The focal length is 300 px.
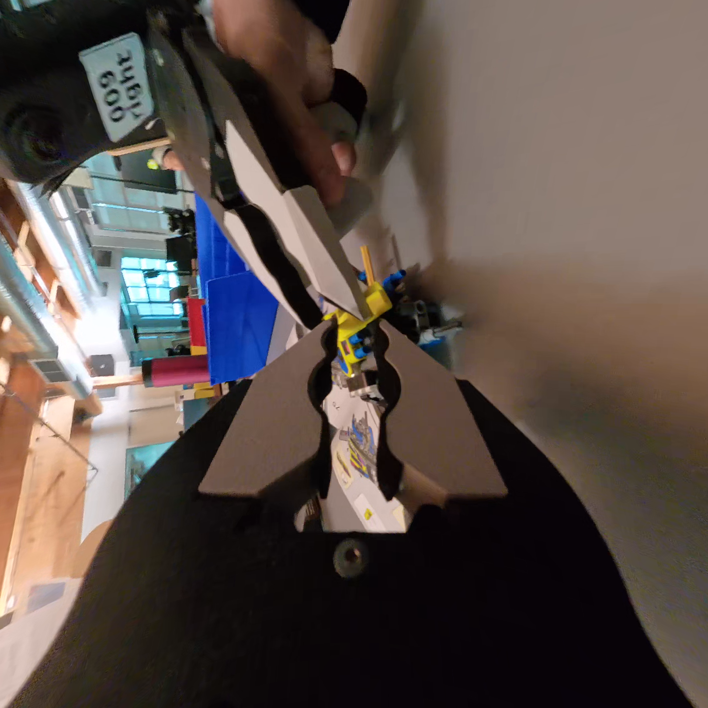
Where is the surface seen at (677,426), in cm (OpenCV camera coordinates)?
(9.3, 2.1, 8.6)

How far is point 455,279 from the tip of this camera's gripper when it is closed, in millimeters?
58

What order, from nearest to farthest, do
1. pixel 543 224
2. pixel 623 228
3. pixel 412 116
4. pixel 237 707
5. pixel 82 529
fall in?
1. pixel 237 707
2. pixel 623 228
3. pixel 543 224
4. pixel 412 116
5. pixel 82 529

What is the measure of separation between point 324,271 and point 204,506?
0.342 ft

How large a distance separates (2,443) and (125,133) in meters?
6.186

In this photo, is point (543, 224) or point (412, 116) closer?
point (543, 224)

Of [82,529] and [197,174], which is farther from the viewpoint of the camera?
[82,529]

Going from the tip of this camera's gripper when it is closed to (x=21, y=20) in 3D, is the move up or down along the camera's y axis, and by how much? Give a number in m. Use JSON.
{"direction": "up", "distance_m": 0.113}

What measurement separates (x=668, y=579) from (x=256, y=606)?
12.3 centimetres

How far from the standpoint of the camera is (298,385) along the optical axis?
0.094 m

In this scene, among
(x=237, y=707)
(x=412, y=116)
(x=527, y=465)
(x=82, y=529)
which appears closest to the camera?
(x=237, y=707)

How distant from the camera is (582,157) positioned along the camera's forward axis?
0.101 meters

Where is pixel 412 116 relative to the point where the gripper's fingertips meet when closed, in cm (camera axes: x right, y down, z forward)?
(3.4, -12.3, 1.9)

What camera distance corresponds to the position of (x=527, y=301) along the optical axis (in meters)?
0.121

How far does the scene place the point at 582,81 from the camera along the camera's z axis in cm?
9.9

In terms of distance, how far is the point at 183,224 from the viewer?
9.765 feet

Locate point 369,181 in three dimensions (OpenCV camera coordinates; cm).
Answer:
(1.1, -12.5, 21.6)

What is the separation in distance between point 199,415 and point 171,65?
1.169ft

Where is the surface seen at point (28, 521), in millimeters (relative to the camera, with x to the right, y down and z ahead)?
(-4584, 2366, 4185)

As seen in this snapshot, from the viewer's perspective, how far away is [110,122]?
0.148 metres

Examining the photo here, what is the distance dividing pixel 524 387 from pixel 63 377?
6303 millimetres

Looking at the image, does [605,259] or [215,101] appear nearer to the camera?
[605,259]

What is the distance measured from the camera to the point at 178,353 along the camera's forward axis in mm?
2542

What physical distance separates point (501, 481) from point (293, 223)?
0.399 ft

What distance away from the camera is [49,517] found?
4484mm

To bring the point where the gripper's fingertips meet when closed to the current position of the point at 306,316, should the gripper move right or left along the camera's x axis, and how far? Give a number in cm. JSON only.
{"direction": "left", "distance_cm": 2.9}

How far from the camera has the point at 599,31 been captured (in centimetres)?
9.4
